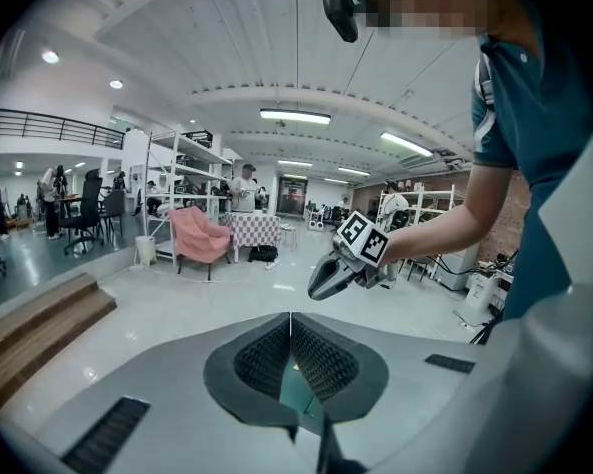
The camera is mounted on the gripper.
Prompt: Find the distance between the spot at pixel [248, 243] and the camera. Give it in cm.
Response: about 264.2 centimeters

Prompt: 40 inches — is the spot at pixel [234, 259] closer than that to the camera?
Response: no

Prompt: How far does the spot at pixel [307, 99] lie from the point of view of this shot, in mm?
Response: about 2155 millimeters

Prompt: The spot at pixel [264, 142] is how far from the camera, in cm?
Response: about 466.8 centimeters

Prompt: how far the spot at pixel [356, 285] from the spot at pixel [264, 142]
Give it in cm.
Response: about 513.1 centimeters

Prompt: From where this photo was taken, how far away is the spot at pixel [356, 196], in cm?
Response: about 620.3 centimeters

